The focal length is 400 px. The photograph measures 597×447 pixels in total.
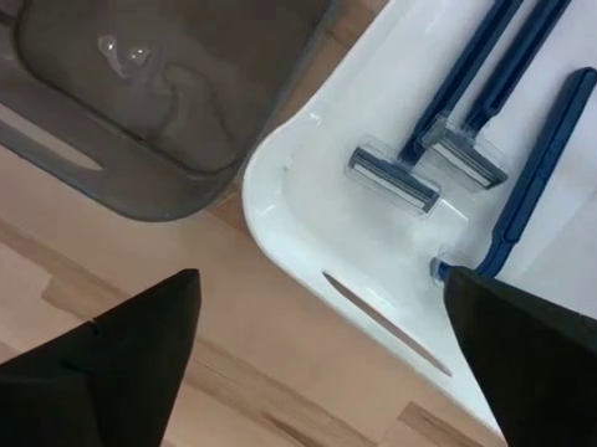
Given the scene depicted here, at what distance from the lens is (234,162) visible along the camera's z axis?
18.8 cm

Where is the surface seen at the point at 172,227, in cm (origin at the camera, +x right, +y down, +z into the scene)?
(-6.0, 0.2, 19.4)

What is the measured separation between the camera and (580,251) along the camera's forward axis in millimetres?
194

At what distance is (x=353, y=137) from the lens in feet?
0.617

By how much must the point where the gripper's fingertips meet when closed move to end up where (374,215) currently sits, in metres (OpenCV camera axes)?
(0.026, -0.022, 0.083)

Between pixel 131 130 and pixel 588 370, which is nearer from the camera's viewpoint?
pixel 588 370

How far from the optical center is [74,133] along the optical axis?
0.188 metres

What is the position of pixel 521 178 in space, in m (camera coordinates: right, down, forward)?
(0.102, -0.021, 0.186)

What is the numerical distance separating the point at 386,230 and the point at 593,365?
0.129 metres

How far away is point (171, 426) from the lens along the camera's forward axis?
20.5 centimetres

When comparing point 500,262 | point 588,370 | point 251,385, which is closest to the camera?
point 588,370

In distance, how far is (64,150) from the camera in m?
0.189

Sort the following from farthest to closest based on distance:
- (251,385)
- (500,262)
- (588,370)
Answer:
(251,385) > (500,262) > (588,370)

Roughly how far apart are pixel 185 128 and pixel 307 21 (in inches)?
2.90

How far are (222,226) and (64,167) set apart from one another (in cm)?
7.9

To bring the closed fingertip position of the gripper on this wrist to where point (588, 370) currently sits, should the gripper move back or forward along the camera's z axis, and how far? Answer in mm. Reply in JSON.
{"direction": "back", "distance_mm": 42}

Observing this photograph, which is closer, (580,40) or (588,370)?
(588,370)

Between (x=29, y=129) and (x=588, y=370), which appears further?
(x=29, y=129)

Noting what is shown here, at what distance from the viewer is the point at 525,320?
0.271ft

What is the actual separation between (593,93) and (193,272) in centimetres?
19.8

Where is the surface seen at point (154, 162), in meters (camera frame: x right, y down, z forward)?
(-0.067, -0.029, 0.190)

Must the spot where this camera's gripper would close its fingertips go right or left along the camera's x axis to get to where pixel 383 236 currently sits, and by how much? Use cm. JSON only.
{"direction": "right", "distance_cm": 3.1}

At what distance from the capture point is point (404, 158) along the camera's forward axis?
18.6 cm

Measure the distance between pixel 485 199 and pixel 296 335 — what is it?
0.112 meters

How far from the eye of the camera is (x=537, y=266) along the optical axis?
19.6cm

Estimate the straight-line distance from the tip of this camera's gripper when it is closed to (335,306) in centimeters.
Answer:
0.8

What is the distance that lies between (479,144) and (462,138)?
0.023m
